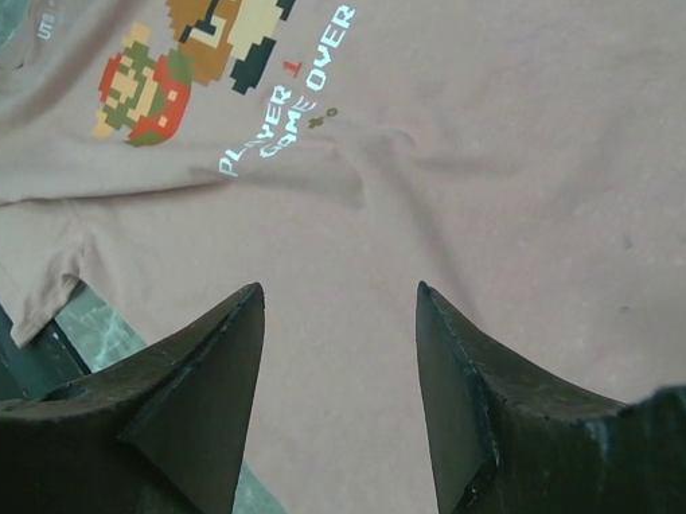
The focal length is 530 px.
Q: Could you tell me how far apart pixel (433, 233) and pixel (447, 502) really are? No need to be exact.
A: around 0.21 m
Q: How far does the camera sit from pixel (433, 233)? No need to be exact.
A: around 0.29 m
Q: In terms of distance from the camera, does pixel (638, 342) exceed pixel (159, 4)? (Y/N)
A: N
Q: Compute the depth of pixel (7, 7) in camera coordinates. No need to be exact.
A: around 0.49 m
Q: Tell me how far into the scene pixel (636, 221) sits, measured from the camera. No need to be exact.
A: around 0.25 m
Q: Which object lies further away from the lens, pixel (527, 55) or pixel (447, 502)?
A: pixel (527, 55)
